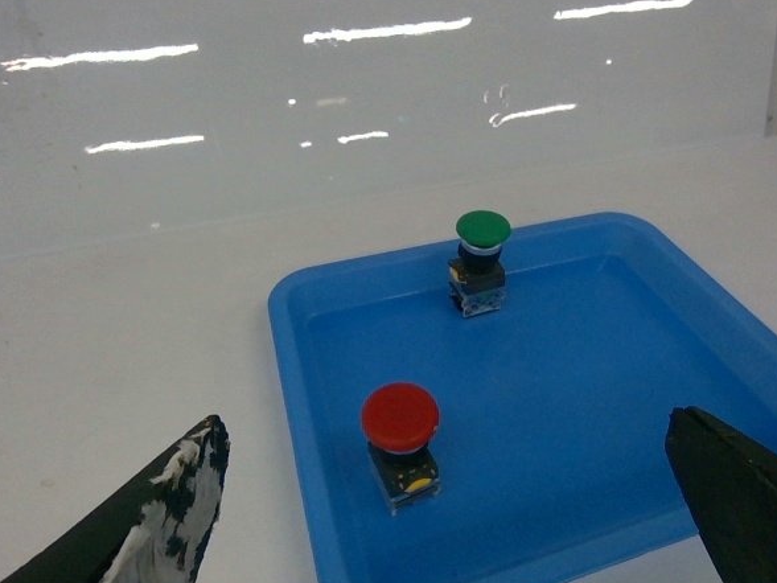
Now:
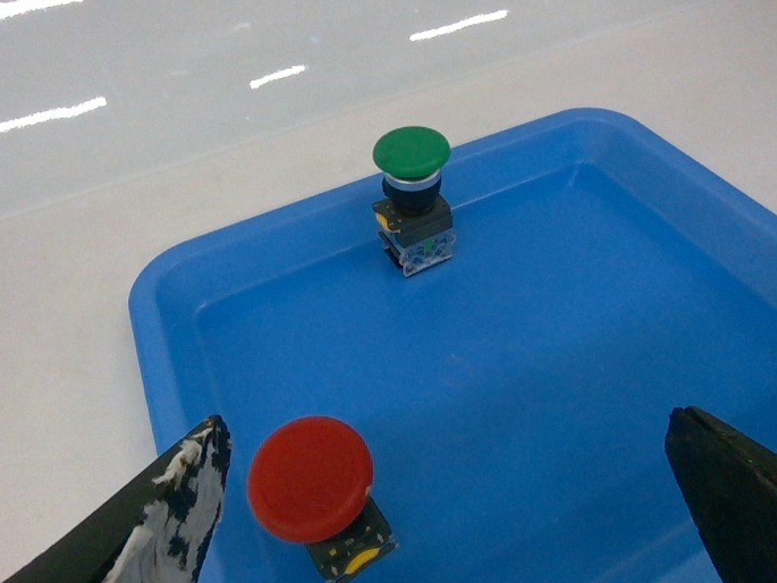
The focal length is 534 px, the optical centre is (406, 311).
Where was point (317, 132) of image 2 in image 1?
[406, 202]
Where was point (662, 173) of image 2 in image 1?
[670, 269]
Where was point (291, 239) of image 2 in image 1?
[384, 277]
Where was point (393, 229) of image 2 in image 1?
[461, 280]
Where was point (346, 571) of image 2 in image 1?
[408, 490]
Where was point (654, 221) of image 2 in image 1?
[661, 304]
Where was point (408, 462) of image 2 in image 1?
[454, 442]
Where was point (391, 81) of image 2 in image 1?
[468, 171]
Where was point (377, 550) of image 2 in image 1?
[429, 480]
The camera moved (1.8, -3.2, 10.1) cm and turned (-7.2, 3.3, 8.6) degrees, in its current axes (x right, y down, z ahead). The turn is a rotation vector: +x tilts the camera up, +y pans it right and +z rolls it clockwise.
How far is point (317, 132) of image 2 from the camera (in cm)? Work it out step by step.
Match in image 1: (406, 202)
Lens distortion: small
Without the rotation = (406, 202) rotated by (7.2, -3.3, -8.6) degrees = (353, 133)
Parallax in x = 353 - 317 = 36 px
Pixels from centre = 353 - 406 = -53 px
Depth = (focal length * move right - pixels from centre * move ahead) / parallax = (534 * 1.8 - (-53) * 10.1) / 36 = (961.2 - (-535.3)) / 36 = 1496.5 / 36 = 41.6 cm
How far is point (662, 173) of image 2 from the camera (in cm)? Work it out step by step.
Match in image 1: (670, 269)
Lens distortion: small
Without the rotation = (670, 269) rotated by (7.2, -3.3, -8.6) degrees = (624, 166)
Parallax in x = 624 - 662 = -38 px
Pixels from centre = 624 - 406 = 218 px
Depth = (focal length * move right - pixels from centre * move ahead) / parallax = (534 * 1.8 - 218 * 10.1) / (-38) = (961.2 - 2201.8) / (-38) = -1240.6 / (-38) = 32.6 cm
